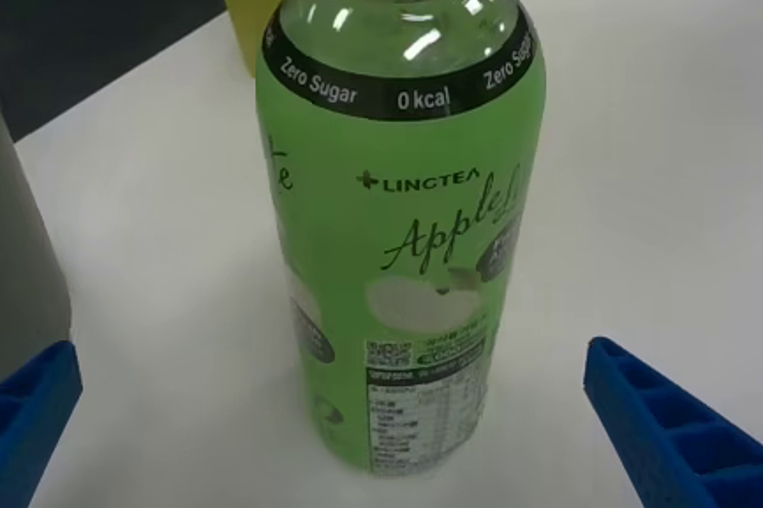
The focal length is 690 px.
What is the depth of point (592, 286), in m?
0.288
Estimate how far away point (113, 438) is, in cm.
25.3
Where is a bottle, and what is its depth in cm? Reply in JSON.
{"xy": [400, 117], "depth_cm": 12.4}
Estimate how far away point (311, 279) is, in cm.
16.6
